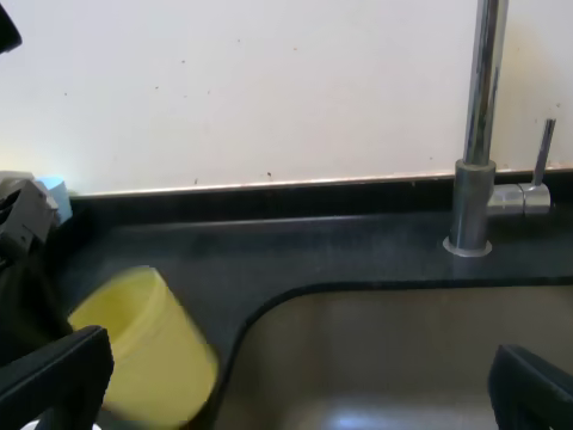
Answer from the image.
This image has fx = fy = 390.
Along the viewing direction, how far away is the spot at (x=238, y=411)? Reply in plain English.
The distance between the lens and the spot at (x=238, y=411) is 281 millimetres.

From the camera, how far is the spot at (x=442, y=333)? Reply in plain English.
The z-distance from the camera to the spot at (x=442, y=333) is 348 millimetres.

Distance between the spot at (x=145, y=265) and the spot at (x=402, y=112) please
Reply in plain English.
The vector from the spot at (x=145, y=265) to the spot at (x=402, y=112) has a length of 342 millimetres.

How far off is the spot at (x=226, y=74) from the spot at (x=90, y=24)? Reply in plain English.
Straight-line distance, the spot at (x=90, y=24) to the spot at (x=226, y=74): 161 millimetres.

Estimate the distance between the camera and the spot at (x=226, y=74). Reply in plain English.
The spot at (x=226, y=74) sits 452 millimetres from the camera.

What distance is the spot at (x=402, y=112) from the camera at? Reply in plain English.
The spot at (x=402, y=112) appears at a camera distance of 445 millimetres.

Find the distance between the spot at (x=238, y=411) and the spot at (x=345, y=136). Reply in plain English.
From the spot at (x=238, y=411) to the spot at (x=345, y=136) it is 316 millimetres.

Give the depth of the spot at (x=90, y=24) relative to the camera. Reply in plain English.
From the lens, the spot at (x=90, y=24) is about 446 millimetres away.

